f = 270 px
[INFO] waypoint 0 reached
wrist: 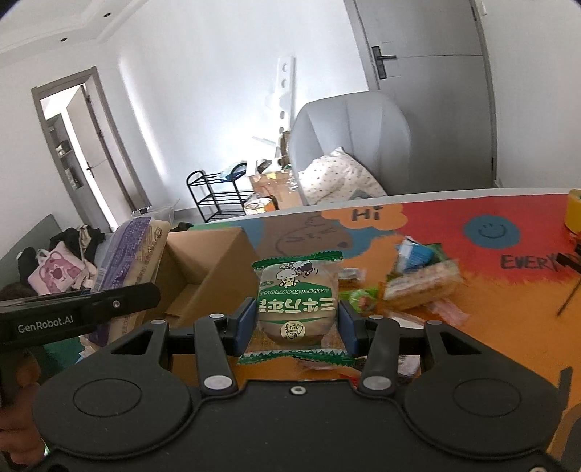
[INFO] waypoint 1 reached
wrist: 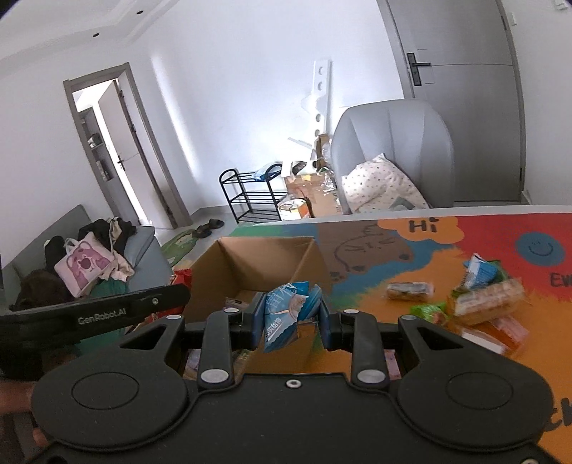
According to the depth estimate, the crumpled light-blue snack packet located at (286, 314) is 12 cm from the camera.
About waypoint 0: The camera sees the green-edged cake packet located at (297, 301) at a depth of 13 cm.
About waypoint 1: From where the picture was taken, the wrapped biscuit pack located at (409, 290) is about 30 cm away.
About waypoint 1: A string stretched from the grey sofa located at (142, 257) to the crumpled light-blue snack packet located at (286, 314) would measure 168 cm.
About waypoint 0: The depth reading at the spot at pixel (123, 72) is 195 cm.
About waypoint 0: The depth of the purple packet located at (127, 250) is 16 cm.
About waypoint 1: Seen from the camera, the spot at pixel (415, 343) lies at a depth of 7 cm.
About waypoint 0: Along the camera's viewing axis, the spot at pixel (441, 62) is 129 cm out.
